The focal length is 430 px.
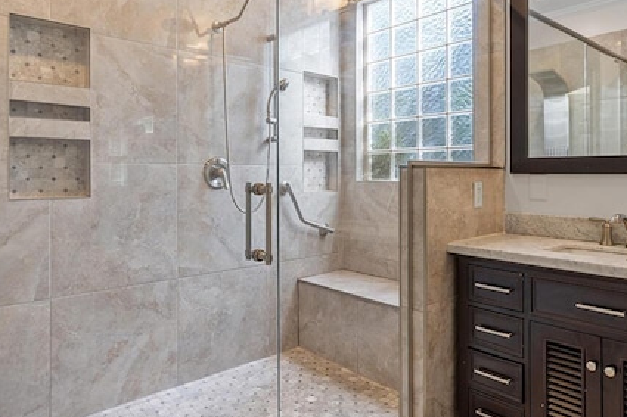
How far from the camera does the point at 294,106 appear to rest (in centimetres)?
240

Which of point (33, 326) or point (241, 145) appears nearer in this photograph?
point (33, 326)

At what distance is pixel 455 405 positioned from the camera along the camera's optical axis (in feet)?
6.57

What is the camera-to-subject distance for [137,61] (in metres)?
2.04

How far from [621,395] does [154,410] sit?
1.91 m

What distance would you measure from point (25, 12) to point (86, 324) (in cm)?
143

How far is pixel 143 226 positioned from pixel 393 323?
52.4 inches

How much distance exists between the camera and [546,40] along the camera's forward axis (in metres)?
2.05

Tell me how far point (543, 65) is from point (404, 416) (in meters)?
1.74

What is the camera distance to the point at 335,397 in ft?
7.28

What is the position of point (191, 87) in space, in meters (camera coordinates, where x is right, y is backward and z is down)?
(-0.66, -2.23, -0.65)

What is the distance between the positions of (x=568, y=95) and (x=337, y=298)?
5.05ft

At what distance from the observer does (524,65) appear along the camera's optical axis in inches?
83.3

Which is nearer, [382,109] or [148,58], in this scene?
[148,58]

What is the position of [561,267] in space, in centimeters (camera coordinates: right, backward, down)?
(88, -159, 20)

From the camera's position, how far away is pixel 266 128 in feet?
7.51

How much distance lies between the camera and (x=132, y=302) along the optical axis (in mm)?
2162

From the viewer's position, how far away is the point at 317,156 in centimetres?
248

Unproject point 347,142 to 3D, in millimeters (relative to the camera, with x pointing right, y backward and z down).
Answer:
(195, -2526, -399)

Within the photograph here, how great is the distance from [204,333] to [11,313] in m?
0.94

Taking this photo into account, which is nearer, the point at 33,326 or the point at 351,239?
the point at 33,326
